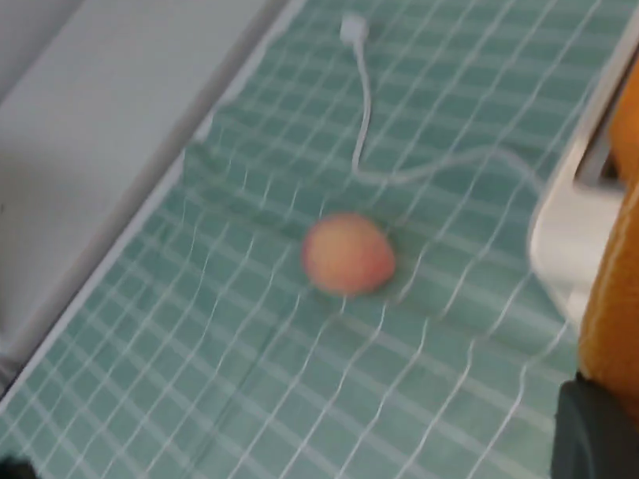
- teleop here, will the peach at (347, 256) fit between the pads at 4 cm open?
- nope
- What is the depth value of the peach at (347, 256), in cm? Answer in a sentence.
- The z-distance from the camera to the peach at (347, 256) is 59.4 cm.
